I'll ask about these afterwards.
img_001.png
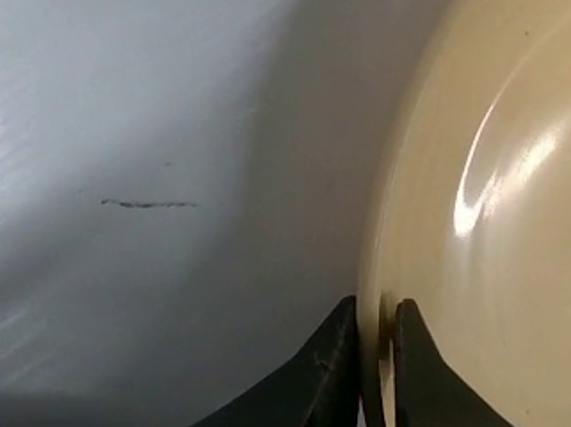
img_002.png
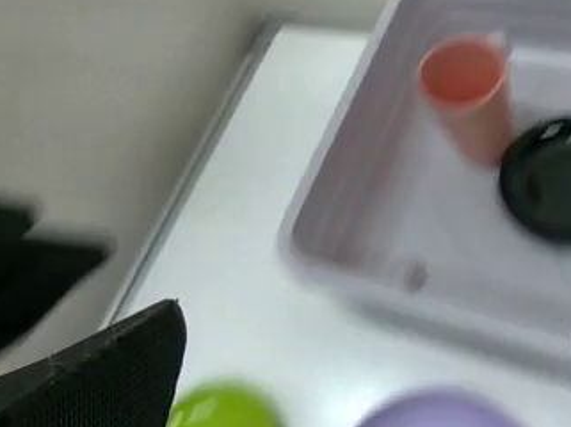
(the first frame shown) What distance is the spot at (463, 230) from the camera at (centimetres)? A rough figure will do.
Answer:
15 centimeters
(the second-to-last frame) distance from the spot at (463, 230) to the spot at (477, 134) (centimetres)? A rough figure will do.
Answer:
2 centimeters
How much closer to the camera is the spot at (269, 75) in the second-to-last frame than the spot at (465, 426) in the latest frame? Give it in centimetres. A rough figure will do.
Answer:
47 centimeters
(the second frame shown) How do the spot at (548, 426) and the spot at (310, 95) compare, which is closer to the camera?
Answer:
the spot at (548, 426)
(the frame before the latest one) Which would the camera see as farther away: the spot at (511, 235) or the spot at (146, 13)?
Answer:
the spot at (511, 235)
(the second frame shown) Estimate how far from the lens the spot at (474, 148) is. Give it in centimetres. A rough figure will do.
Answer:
68 centimeters
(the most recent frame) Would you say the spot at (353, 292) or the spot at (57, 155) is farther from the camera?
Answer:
the spot at (57, 155)
